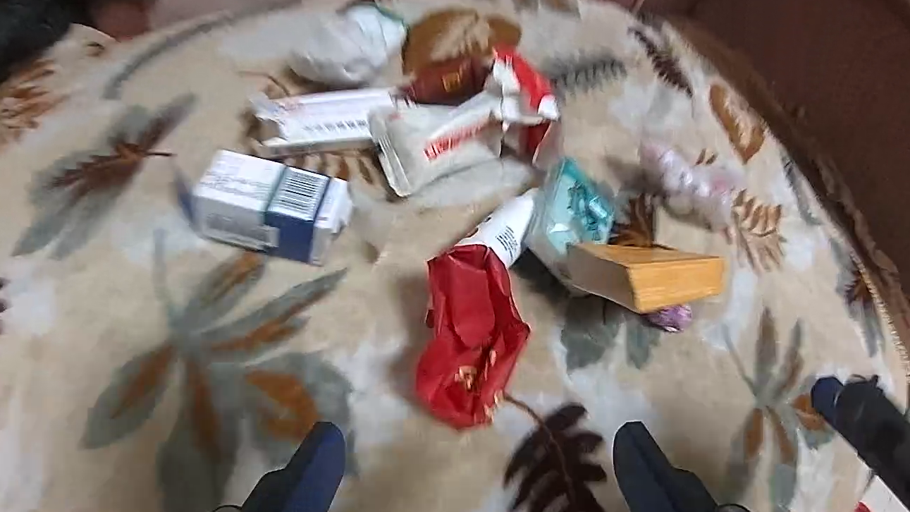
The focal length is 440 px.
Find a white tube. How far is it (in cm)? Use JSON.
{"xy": [507, 228], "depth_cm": 24.0}
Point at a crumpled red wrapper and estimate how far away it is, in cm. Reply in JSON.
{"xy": [472, 337], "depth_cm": 20.5}
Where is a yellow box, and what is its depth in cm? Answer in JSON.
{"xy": [651, 273], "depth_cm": 21.0}
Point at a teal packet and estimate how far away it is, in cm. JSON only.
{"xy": [573, 211], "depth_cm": 24.7}
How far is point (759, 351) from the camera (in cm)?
27.8
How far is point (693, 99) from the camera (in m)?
0.419
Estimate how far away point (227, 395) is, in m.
0.180
